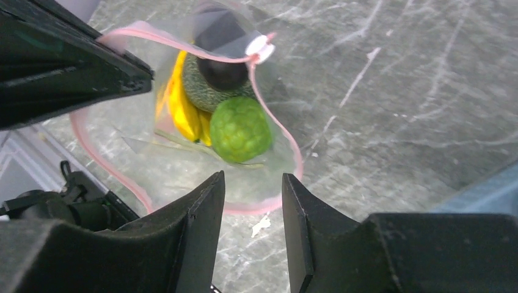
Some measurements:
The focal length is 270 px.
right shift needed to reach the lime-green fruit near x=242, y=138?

Nope

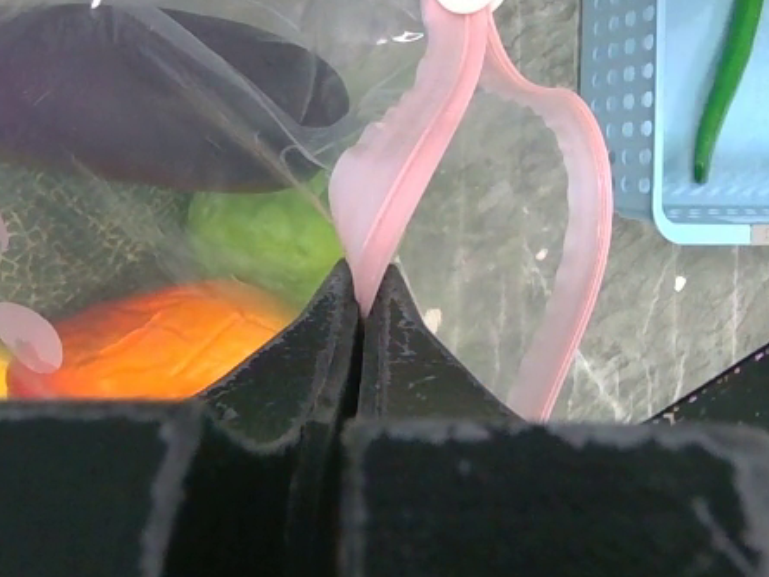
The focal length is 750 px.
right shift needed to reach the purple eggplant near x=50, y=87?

Nope

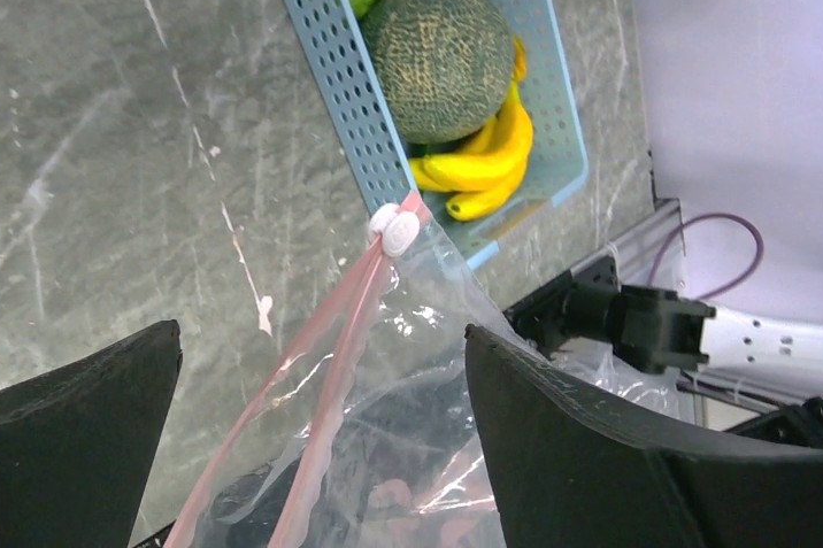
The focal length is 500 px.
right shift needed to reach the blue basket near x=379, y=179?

Yep

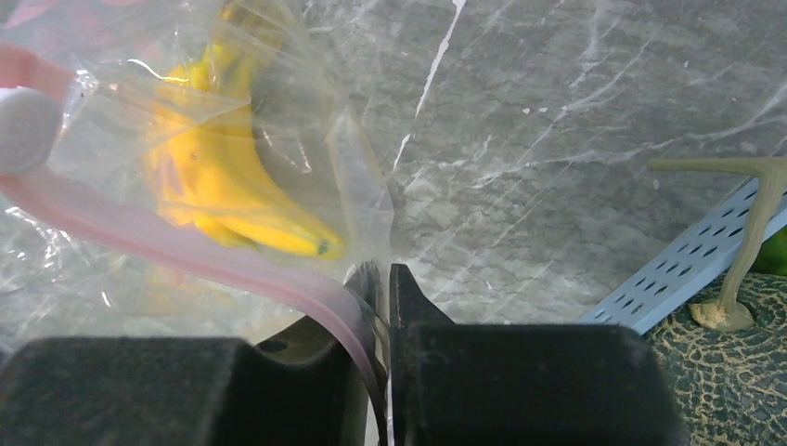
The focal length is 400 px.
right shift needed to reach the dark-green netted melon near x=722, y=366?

Yep

